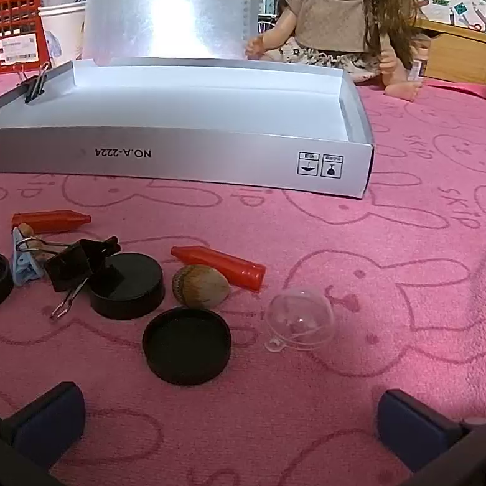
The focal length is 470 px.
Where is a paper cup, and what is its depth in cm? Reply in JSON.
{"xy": [61, 21], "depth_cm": 50.2}
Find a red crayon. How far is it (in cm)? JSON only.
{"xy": [245, 274], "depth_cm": 20.4}
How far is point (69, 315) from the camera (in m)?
0.193
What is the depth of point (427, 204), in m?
0.284
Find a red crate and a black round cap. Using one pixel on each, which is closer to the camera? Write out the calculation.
Red crate: at (3, 10), depth ~ 54.2 cm
Black round cap: at (186, 345), depth ~ 17.6 cm
Compare the depths: 17.6 < 54.2
Closer to the camera: black round cap
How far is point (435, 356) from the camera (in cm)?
18.0
